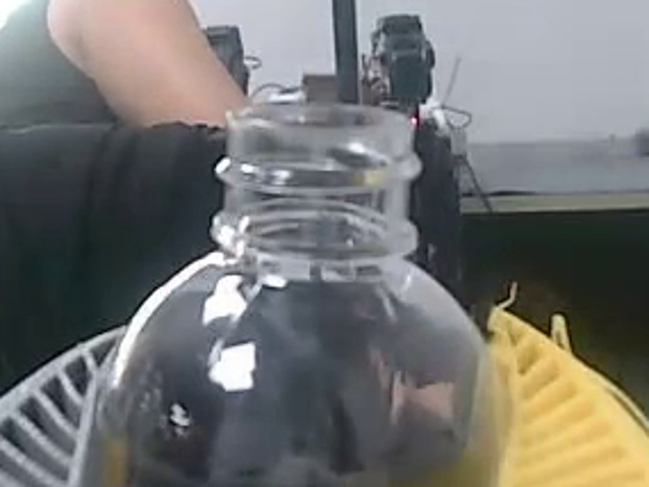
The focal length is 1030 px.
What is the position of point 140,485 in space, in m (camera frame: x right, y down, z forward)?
(-0.019, 0.024, 0.106)

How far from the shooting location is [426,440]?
104mm

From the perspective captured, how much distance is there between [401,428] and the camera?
10.4cm

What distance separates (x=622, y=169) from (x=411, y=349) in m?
1.931

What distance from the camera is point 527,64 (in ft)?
6.920

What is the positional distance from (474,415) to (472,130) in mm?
2091

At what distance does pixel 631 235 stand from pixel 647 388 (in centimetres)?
29.2

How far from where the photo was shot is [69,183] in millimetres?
701

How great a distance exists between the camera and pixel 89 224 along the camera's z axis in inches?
27.44

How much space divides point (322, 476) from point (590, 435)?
28 millimetres

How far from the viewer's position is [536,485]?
0.105 m

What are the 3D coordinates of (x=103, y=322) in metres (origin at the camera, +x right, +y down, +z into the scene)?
(-0.153, 0.054, 0.715)

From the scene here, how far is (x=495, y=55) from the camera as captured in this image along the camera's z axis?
6.934 ft

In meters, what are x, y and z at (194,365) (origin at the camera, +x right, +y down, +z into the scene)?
(-0.013, 0.012, 0.107)

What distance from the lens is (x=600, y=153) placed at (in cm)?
208.5

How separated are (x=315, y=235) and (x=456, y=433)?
24 millimetres

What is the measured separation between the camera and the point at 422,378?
10.6 centimetres
